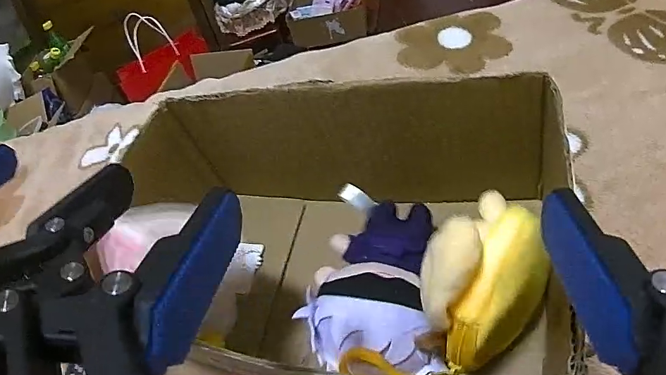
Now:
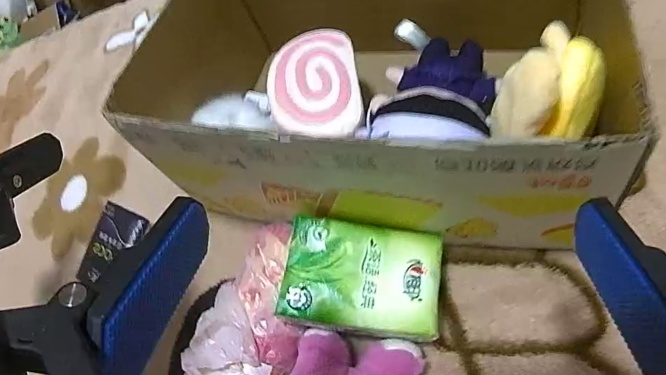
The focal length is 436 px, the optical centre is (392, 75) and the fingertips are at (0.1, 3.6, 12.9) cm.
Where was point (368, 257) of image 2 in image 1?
out of view
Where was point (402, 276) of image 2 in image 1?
out of view
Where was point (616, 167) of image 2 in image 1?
out of view
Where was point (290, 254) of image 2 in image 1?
out of view
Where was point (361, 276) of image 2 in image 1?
out of view
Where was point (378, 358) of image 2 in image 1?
out of view
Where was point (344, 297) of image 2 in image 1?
out of view
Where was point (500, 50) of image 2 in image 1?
[453, 202]
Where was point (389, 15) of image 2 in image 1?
[340, 171]
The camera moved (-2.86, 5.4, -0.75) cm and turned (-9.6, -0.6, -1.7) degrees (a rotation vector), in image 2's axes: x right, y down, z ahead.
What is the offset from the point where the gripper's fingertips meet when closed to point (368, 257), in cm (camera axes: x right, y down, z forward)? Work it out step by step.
Same point in image 1: out of view, so can't triangulate
Depth: about 18.9 cm
Right of the camera: about -1.1 cm
Down from the camera: about 8.4 cm
Offset = (right, down, depth) - fingertips = (-1.1, 8.4, 18.9) - (0.1, 3.6, 12.9) = (-1.2, 4.8, 6.0) cm
Would the fingertips close on that exact spot? no
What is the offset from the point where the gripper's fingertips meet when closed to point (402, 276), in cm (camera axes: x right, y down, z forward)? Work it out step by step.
Same point in image 1: out of view, so can't triangulate
Depth: about 18.3 cm
Right of the camera: about 0.5 cm
Down from the camera: about 9.1 cm
Offset = (right, down, depth) - fingertips = (0.5, 9.1, 18.3) - (0.1, 3.6, 12.9) = (0.4, 5.5, 5.4) cm
Would the fingertips close on that exact spot? no
